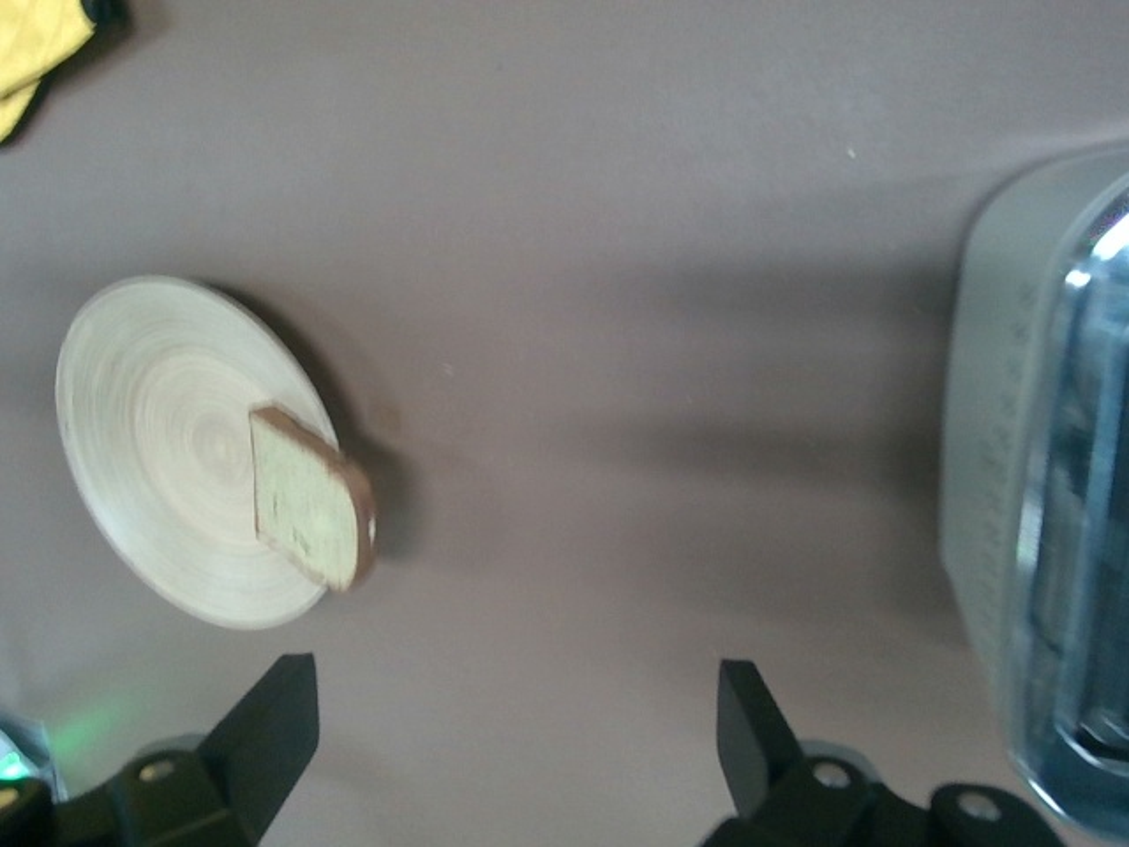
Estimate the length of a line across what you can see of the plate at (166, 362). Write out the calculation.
True span ~ 30.3 cm
Edge pixels: (118, 283), (286, 619)
Apparent span = sqrt((286 - 118)**2 + (619 - 283)**2) = 376 px
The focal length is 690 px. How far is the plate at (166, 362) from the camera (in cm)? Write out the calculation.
Depth = focal length * true span / apparent span = 690 * 30.3 / 376 = 55.6 cm
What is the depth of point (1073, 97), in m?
0.331
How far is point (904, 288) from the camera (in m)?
0.381
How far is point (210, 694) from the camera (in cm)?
71.9
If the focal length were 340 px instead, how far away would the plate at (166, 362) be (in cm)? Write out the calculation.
Depth = focal length * true span / apparent span = 340 * 30.3 / 376 = 27.4 cm
